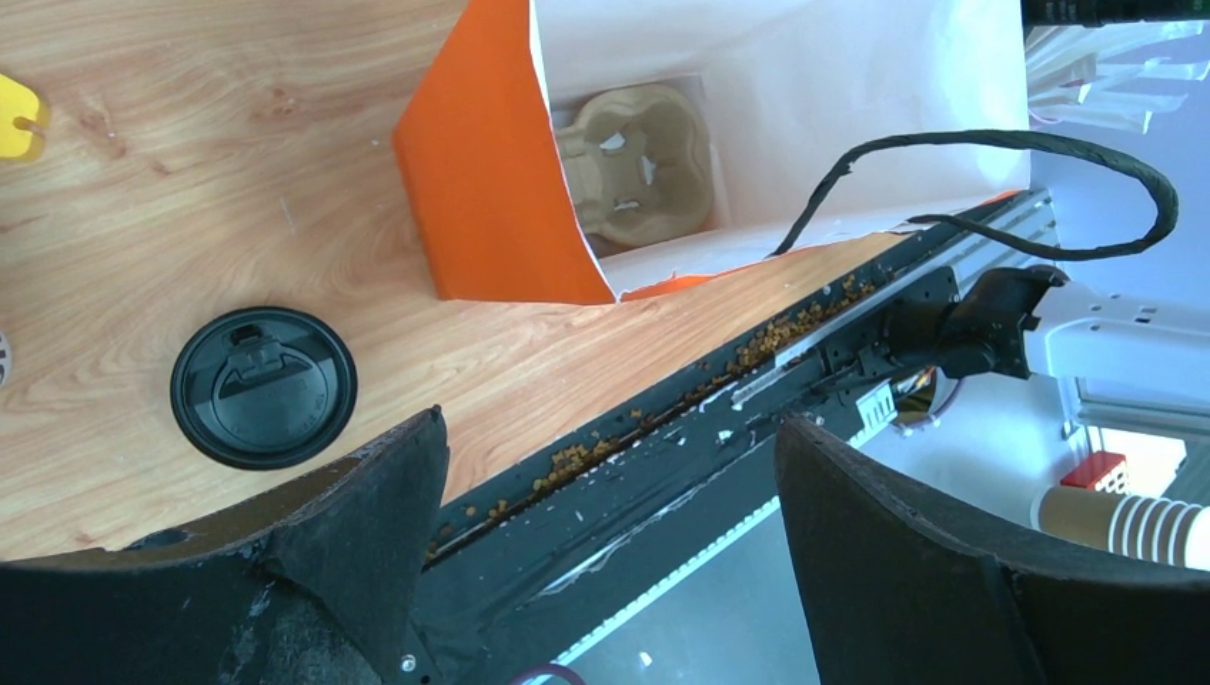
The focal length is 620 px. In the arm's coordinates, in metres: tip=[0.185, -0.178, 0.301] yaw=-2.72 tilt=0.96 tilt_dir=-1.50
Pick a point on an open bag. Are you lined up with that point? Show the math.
Open bag: at (487, 187)
Spot straight below the gripper: (415, 364)
Error right in the picture: about -0.002 m
Error up in the picture: about 0.079 m
Picture right, in the arm's axes = (cos(yaw), sin(yaw)) = (cos(-2.72), sin(-2.72)) = (-0.912, -0.409)
Picture up, in the arm's axes = (-sin(yaw), cos(yaw)) = (0.409, -0.912)
Move = error right * picture right + error up * picture up = -0.002 * (-0.912, -0.409) + 0.079 * (0.409, -0.912) = (0.034, -0.071) m
Target = tip + move = (0.185, -0.178) + (0.034, -0.071) = (0.219, -0.249) m
Length of the move = sqrt(0.034^2 + (-0.071)^2) = 0.079 m
Lined up (within 0.02 m)? 0.079 >= 0.02, so no
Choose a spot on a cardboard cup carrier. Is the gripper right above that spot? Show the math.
Cardboard cup carrier: at (629, 163)
Spot straight below the gripper: (415, 364)
Error right in the picture: about 0.146 m
Error up in the picture: about 0.148 m
Picture right, in the arm's axes = (cos(yaw), sin(yaw)) = (cos(-2.72), sin(-2.72)) = (-0.912, -0.409)
Picture up, in the arm's axes = (-sin(yaw), cos(yaw)) = (0.409, -0.912)
Move = error right * picture right + error up * picture up = 0.146 * (-0.912, -0.409) + 0.148 * (0.409, -0.912) = (-0.073, -0.195) m
Target = tip + move = (0.185, -0.178) + (-0.073, -0.195) = (0.112, -0.373) m
Length of the move = sqrt((-0.073)^2 + (-0.195)^2) = 0.208 m
Lined up (within 0.02 m)? 0.208 >= 0.02, so no
